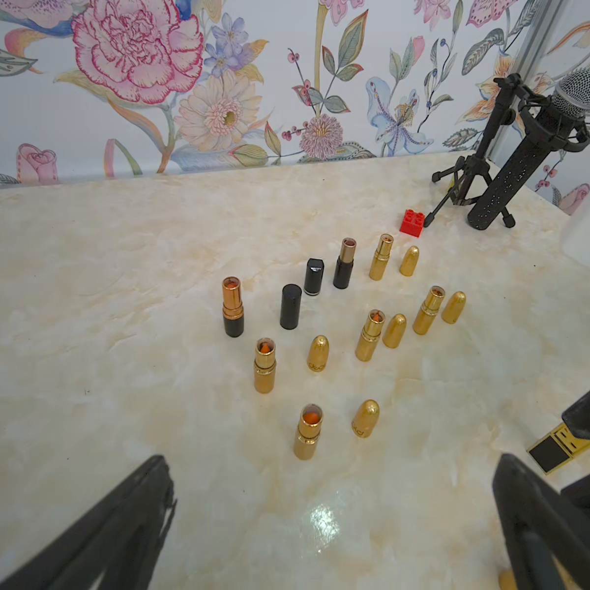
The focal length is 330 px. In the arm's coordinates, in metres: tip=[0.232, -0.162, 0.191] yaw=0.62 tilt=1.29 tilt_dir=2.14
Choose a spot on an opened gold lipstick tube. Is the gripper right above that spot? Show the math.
Opened gold lipstick tube: at (308, 431)
Spot straight below the gripper: (288, 581)
Offset right in the image ≈ 0.003 m
Offset up in the image ≈ 0.073 m
Image right, in the arm's axes = (cos(yaw), sin(yaw)) = (cos(0.62), sin(0.62)) = (0.814, 0.581)
Image up, in the arm's axes = (-sin(yaw), cos(yaw)) = (-0.581, 0.814)
Move = offset right × image right + offset up × image up = 0.003 × (0.814, 0.581) + 0.073 × (-0.581, 0.814) = (-0.040, 0.061) m
Goal = tip + move = (0.232, -0.162) + (-0.040, 0.061) = (0.192, -0.101) m
Distance to move = √((-0.040)² + 0.061²) = 0.073 m
Lined up (within 0.02 m)? 0.073 ≥ 0.02, so no
